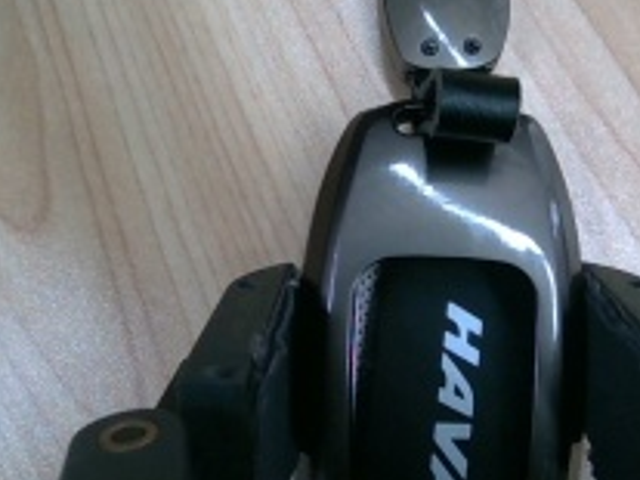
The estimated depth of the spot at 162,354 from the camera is 4.4 in.
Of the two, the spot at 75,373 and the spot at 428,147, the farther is the spot at 75,373.
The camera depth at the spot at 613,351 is 3.0 in.
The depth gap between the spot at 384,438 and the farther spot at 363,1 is 1.5 in.
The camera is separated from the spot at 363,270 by 3.3 in.
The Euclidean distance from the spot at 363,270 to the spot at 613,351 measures 1.2 in.
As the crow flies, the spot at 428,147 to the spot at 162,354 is 2.2 in.
